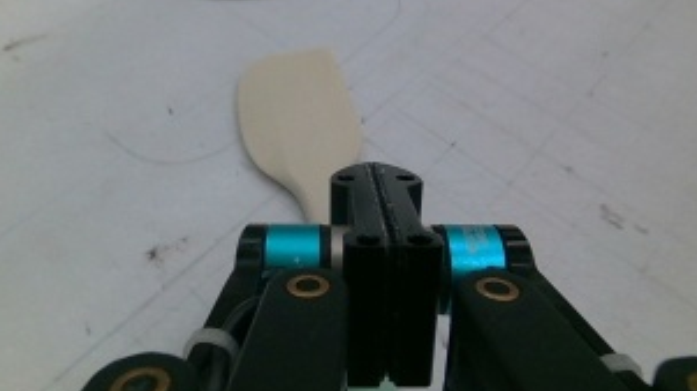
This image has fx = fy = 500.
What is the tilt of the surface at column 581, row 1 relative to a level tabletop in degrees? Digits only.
0
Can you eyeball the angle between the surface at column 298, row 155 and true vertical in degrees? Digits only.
90
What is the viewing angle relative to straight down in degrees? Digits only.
34
